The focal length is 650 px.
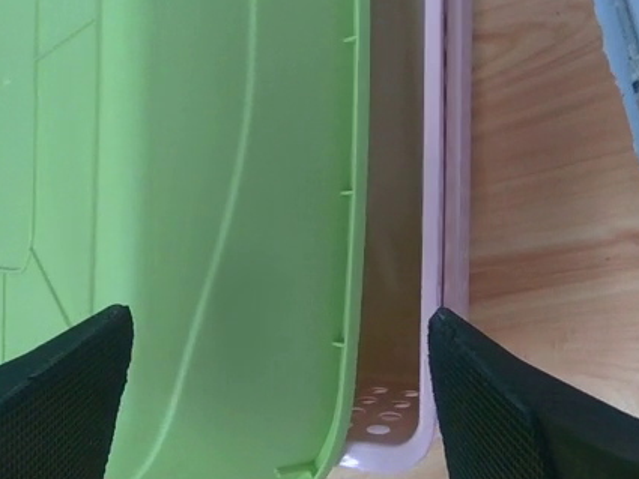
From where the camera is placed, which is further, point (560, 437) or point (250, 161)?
point (250, 161)

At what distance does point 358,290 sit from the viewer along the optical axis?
8.50 inches

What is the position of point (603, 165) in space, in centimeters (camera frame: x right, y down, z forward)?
(13.5, -3.5, 31.0)

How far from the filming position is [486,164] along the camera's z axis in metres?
0.330

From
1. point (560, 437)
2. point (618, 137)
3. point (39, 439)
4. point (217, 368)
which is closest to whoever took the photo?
point (560, 437)

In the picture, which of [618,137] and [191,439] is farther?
[618,137]

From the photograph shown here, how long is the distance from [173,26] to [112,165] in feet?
0.148

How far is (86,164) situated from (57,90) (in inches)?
1.53

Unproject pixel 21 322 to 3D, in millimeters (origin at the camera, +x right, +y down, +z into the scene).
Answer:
(-118, 33, 252)

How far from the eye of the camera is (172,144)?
7.45 inches

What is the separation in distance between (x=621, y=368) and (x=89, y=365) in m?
0.265

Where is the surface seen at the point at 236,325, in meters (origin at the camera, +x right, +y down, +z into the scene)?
(-0.026, 0.027, 0.200)

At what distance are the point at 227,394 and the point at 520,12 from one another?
240 millimetres

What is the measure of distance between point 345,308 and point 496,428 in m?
0.118

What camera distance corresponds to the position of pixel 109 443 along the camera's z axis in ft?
0.436

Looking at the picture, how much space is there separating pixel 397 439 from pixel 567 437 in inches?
6.22

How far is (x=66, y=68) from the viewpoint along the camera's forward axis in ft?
0.696

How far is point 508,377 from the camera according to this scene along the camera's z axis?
3.98 inches

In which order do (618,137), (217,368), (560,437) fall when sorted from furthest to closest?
(618,137), (217,368), (560,437)

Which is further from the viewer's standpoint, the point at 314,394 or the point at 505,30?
the point at 505,30

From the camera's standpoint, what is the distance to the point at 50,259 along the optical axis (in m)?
0.225

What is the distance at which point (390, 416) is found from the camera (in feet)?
0.810

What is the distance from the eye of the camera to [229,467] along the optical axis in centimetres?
21.1
